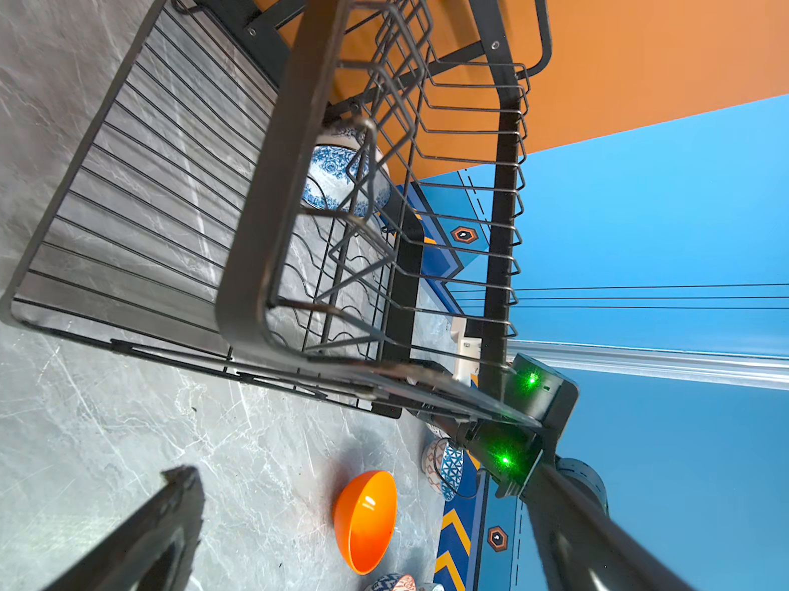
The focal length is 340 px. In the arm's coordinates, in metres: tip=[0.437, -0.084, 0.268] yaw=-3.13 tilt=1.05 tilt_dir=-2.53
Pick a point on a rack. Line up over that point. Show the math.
Rack: pixel (181, 265)
Where the gripper would land: (68, 383)
Gap right in the image ≈ 0.074 m
Gap up in the image ≈ 0.086 m
Image right, in the arm's axes = (cos(yaw), sin(yaw)) = (cos(-3.13), sin(-3.13)) = (-1.000, -0.012)
Image up, in the arm's axes = (-sin(yaw), cos(yaw)) = (0.012, -1.000)
Move = gap right × image right + gap up × image up = 0.074 × (-1.000, -0.012) + 0.086 × (0.012, -1.000) = (-0.073, -0.087) m
New position = tip + move = (0.437, -0.084) + (-0.073, -0.087) = (0.364, -0.171) m
Length of the move = √((-0.073)² + (-0.087)²) = 0.114 m
Lined up before the move (within 0.02 m)? 0.114 ≥ 0.02, so no
